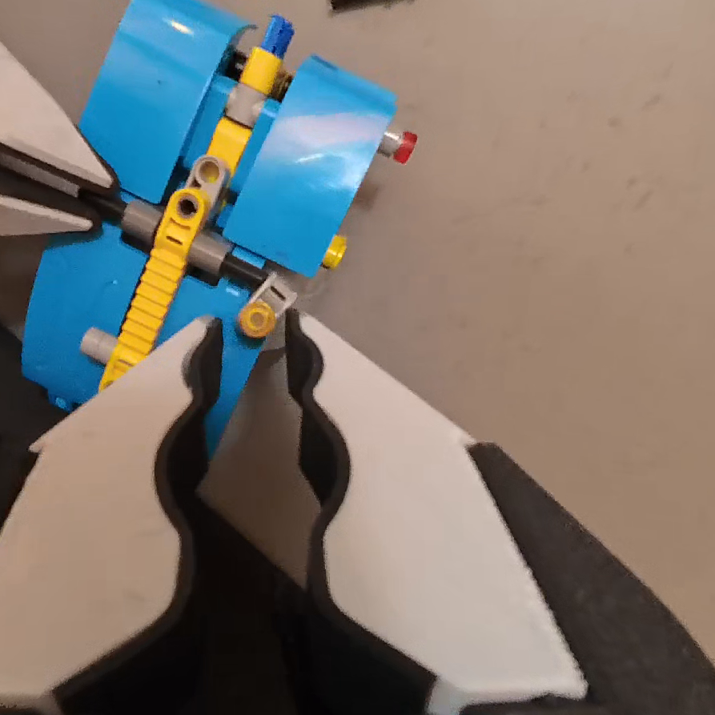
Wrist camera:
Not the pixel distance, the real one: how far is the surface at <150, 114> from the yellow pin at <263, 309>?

It's about 5.0 cm.

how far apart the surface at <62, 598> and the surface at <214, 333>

Straight line: 6.5 cm.

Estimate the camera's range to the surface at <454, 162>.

Its depth is about 19.9 cm.

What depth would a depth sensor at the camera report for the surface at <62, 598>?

The depth is 6.7 cm.

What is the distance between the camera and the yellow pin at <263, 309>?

Maybe 14.4 cm.

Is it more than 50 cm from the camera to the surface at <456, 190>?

No

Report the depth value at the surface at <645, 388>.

About 21.8 cm.

